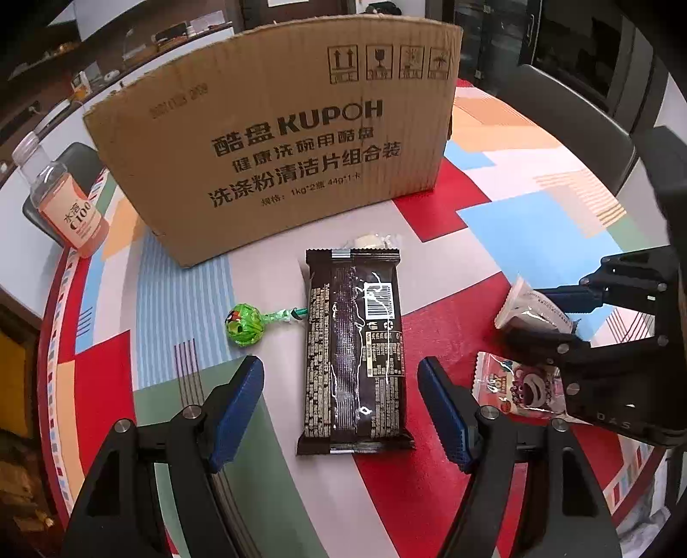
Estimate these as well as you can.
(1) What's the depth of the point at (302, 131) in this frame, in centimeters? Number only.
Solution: 13.2
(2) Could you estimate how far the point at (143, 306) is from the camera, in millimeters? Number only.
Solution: 181
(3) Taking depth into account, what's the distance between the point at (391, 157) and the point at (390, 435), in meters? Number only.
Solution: 0.178
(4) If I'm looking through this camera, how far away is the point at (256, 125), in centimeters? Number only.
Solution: 11.9
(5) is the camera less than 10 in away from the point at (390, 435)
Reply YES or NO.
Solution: YES
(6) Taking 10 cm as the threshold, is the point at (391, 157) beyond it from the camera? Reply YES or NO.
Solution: YES
